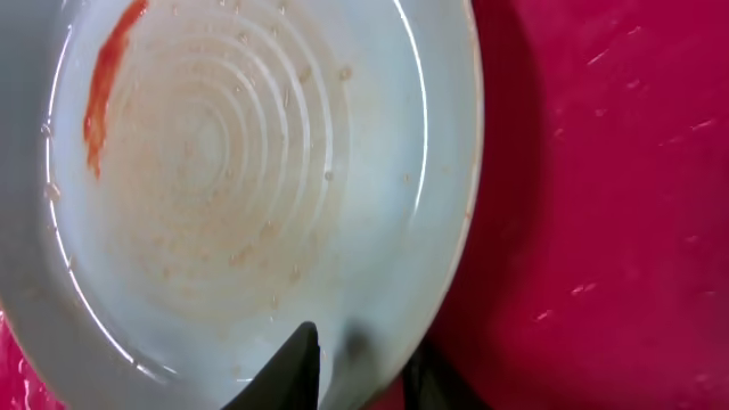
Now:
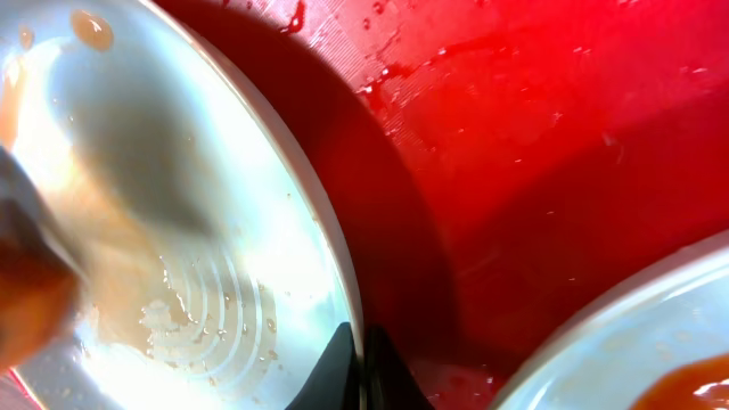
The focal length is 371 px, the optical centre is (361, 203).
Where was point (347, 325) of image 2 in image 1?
on the gripper
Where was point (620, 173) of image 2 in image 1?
out of view
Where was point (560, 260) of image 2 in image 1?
out of view
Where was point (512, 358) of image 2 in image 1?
out of view
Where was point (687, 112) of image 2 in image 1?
out of view
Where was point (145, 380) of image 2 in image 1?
out of view
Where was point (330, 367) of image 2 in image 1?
on the gripper
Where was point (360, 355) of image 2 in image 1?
on the gripper
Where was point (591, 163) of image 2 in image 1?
out of view
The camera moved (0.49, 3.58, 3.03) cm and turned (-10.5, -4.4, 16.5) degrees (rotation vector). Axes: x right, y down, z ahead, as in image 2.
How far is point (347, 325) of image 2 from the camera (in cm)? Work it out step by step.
In image 1: it moves with the camera, so can't triangulate
Estimated depth: about 8.8 cm
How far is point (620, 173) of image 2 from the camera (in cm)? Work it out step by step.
In image 1: out of view, so can't triangulate
Estimated depth: about 6.7 cm
